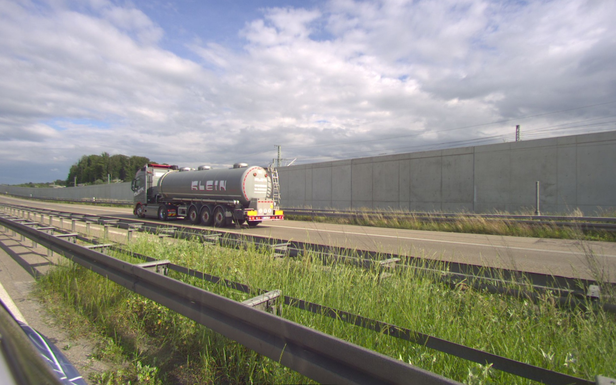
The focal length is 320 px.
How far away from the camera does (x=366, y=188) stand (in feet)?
90.7

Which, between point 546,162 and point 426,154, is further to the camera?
point 426,154

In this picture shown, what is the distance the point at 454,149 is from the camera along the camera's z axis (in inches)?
905

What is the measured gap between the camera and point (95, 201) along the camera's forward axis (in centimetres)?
5542

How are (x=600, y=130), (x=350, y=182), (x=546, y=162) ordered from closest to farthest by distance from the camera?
(x=600, y=130) → (x=546, y=162) → (x=350, y=182)

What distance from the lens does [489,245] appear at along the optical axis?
11.1 m

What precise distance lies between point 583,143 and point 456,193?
733cm

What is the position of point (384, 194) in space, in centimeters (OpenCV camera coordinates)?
(672, 25, 2650)

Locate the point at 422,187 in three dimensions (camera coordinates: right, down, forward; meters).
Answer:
(9.11, -0.25, 24.39)

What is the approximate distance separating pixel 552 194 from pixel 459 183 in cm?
527

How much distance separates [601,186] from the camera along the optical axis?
17795 millimetres

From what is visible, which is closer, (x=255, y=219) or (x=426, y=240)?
(x=426, y=240)

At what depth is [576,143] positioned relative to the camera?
18.5 m

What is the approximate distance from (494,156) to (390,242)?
14181 millimetres

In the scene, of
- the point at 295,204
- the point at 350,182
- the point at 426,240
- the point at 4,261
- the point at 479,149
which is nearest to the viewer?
the point at 4,261

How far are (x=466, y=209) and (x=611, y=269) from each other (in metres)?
16.0

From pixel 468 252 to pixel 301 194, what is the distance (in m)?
7.93

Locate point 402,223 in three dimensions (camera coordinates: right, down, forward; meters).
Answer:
(5.92, 1.87, 19.18)

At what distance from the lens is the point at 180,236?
22.9 feet

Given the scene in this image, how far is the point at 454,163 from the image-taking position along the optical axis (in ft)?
75.2

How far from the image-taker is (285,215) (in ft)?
47.5

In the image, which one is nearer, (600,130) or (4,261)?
(4,261)

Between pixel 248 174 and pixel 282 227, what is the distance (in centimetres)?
351
